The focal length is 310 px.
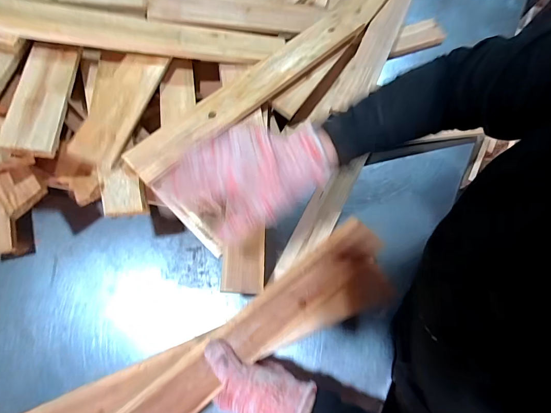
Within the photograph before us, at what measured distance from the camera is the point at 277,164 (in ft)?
1.048

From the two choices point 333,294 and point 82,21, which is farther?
point 82,21

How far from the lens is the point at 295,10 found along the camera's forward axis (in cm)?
61.3

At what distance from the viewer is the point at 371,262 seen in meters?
0.416

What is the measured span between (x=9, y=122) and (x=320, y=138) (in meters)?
0.379

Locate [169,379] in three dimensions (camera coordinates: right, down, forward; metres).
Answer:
(-0.130, 0.211, 0.359)

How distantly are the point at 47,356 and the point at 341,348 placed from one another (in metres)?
0.485

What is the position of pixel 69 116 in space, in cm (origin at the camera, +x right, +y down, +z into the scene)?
(-33.3, -14.4, 47.5)

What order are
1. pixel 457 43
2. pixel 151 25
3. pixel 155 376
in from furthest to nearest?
pixel 457 43 > pixel 151 25 > pixel 155 376

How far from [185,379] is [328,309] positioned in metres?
0.196

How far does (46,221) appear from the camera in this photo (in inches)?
20.93

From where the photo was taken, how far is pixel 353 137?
14.03 inches

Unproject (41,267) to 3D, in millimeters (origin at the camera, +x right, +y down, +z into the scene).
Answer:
(-421, 110, 516)

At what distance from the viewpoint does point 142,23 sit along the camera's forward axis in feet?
1.600

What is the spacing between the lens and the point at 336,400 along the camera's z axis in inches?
14.08

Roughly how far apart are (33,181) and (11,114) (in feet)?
0.309

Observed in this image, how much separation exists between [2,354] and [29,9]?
1.758ft

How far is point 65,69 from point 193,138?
0.212 meters

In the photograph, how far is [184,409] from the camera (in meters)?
0.348

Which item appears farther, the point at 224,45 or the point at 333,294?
the point at 224,45

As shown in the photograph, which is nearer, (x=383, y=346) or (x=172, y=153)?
(x=172, y=153)

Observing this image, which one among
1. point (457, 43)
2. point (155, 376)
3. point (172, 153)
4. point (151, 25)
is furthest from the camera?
point (457, 43)

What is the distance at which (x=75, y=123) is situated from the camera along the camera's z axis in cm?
47.8
